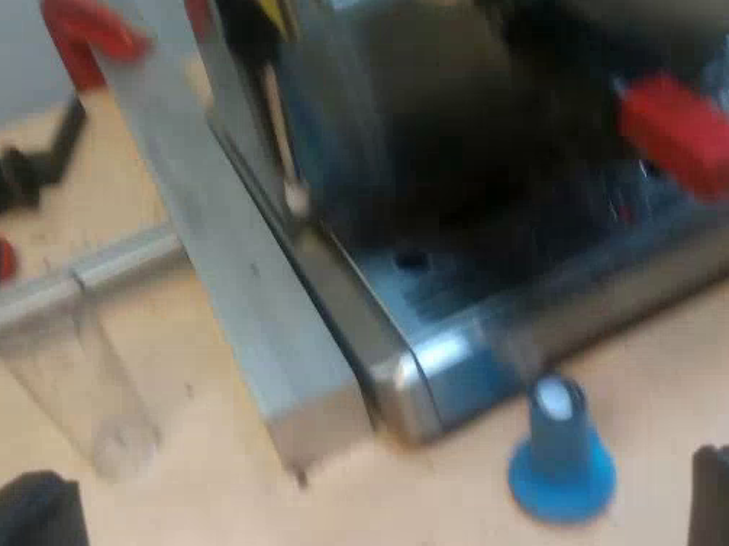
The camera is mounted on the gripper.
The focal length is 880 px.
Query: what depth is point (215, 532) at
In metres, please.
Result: 0.443
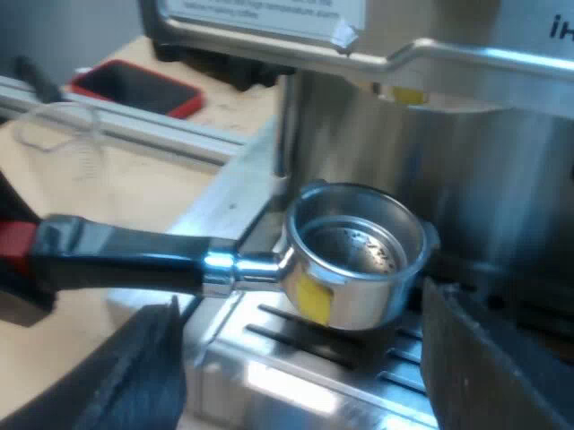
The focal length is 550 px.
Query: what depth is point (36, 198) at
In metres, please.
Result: 0.478
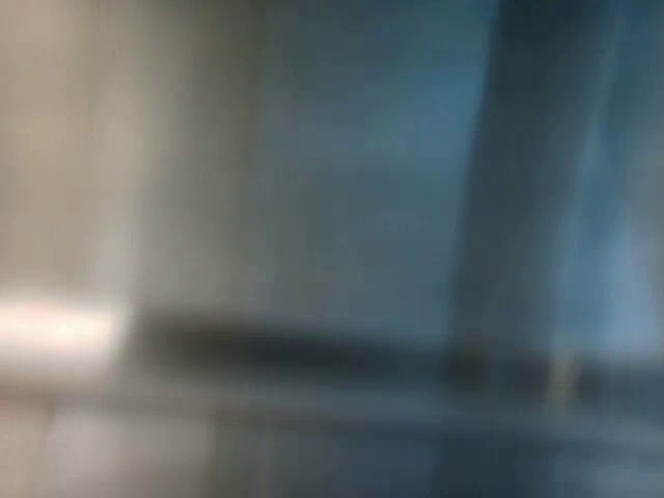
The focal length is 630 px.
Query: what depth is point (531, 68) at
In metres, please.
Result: 0.161
